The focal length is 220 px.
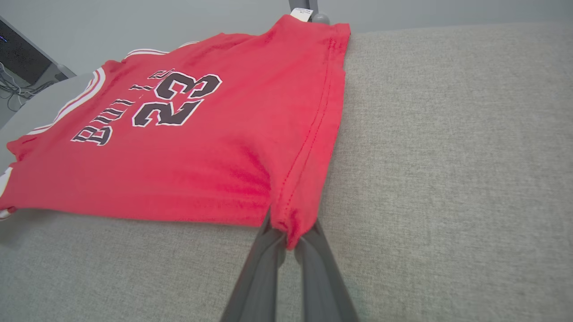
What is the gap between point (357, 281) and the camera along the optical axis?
4.95 inches

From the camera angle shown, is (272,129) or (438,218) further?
(272,129)

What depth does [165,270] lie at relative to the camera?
15.7 cm

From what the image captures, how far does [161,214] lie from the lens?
17.2cm

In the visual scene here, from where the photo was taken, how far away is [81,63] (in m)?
0.806

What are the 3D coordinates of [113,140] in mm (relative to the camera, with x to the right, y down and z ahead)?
(-179, -39, 226)

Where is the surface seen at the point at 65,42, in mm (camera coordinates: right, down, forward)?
(-768, -472, 724)

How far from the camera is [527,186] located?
5.00 inches

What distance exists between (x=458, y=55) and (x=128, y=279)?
1.096ft

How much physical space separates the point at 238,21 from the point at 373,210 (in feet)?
2.028

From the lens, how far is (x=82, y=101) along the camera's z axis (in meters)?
0.303

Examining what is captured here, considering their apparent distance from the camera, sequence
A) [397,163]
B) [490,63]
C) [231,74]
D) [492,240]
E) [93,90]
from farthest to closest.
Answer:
1. [93,90]
2. [231,74]
3. [490,63]
4. [397,163]
5. [492,240]

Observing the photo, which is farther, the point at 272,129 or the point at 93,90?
the point at 93,90

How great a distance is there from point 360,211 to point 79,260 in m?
0.232

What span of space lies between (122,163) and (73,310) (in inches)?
4.92

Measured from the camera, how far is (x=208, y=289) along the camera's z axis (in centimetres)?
14.4

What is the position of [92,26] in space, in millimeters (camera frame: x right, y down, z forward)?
(-600, -470, 651)

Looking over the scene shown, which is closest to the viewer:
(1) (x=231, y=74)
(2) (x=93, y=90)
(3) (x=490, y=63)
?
(3) (x=490, y=63)

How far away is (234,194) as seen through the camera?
0.158 m

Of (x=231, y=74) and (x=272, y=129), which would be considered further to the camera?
(x=231, y=74)

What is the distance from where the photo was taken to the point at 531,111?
150 millimetres

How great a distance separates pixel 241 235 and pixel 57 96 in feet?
1.789

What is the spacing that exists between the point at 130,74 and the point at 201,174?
0.268 meters
